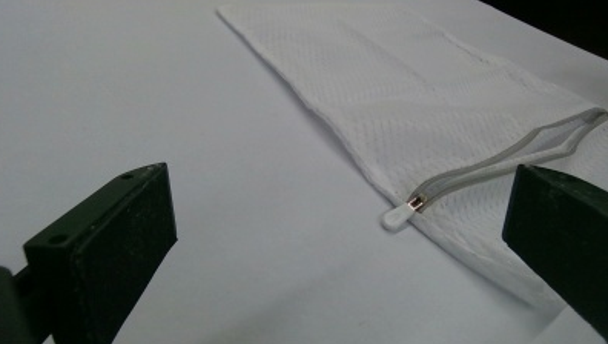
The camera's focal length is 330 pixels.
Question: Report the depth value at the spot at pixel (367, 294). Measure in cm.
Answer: About 17.6 cm

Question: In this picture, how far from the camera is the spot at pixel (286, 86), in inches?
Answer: About 11.6 in

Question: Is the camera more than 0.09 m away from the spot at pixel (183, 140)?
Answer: Yes

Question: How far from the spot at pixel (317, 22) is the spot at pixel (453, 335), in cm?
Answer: About 36.1 cm

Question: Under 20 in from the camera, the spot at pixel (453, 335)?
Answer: Yes

